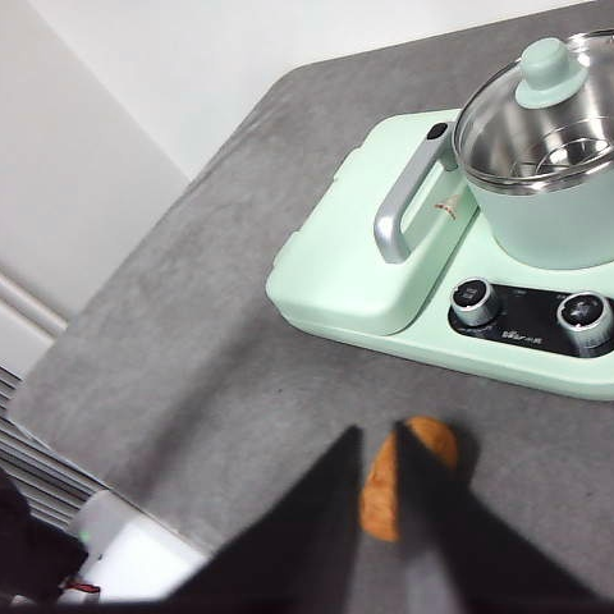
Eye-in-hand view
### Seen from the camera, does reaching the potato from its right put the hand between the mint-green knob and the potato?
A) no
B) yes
B

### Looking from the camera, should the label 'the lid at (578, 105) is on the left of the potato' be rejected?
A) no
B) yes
B

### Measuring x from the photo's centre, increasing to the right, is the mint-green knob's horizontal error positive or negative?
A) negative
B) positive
B

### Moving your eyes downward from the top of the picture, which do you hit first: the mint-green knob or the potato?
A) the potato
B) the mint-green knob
B

